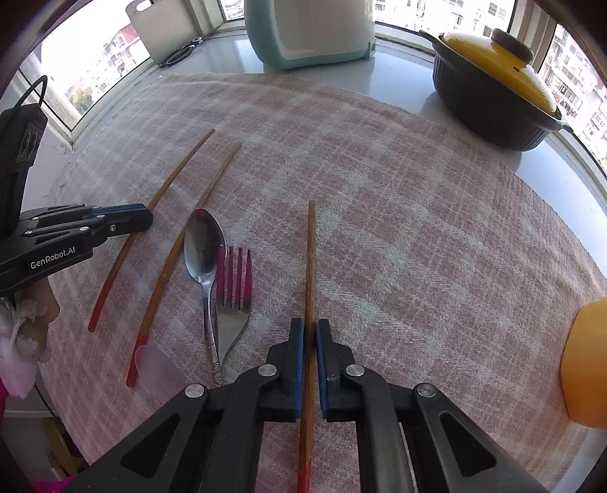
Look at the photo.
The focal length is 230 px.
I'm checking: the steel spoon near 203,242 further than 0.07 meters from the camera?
yes
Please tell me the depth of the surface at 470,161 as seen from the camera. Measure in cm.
~15.2 centimeters
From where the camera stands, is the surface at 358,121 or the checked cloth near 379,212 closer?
the checked cloth near 379,212
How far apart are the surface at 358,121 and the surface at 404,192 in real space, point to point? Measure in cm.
~8.2 centimeters
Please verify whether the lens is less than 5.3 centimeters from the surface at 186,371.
no
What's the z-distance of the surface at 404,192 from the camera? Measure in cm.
~14.8 centimeters
